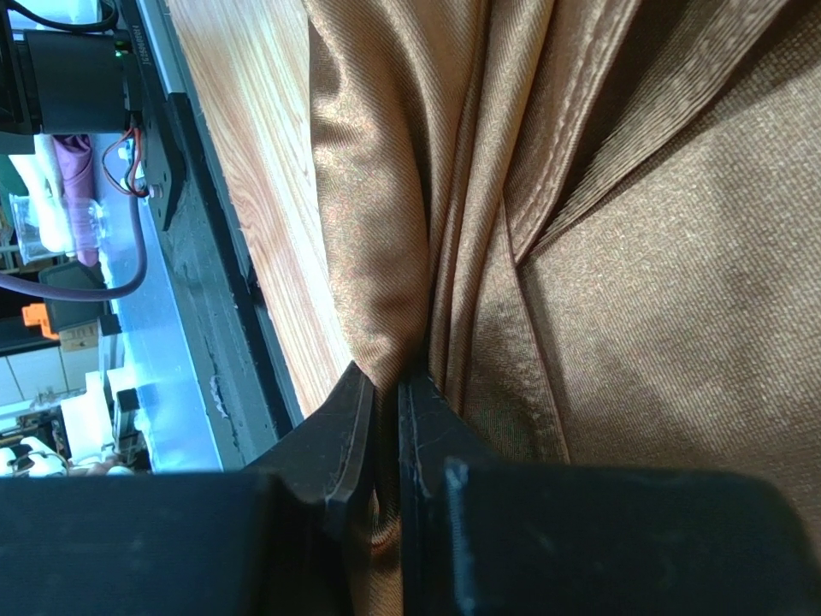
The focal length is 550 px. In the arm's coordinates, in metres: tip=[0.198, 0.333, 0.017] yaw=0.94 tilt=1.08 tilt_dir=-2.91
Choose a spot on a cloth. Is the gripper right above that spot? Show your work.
Cloth: pixel (682, 257)
Spot straight below the gripper: (418, 360)
Gap right in the image ≈ 0.072 m
Gap up in the image ≈ 0.040 m
Image right, in the arm's axes = (cos(yaw), sin(yaw)) = (cos(0.94), sin(0.94)) = (0.590, 0.808)
Image up, in the arm's axes = (-sin(yaw), cos(yaw)) = (-0.808, 0.590)
Move = gap right × image right + gap up × image up = 0.072 × (0.590, 0.808) + 0.040 × (-0.808, 0.590) = (0.010, 0.082) m
New position = tip + move = (0.198, 0.333) + (0.010, 0.082) = (0.208, 0.415) m
Distance to move = √(0.010² + 0.082²) = 0.083 m
Lined up (within 0.02 m)? 0.083 ≥ 0.02, so no
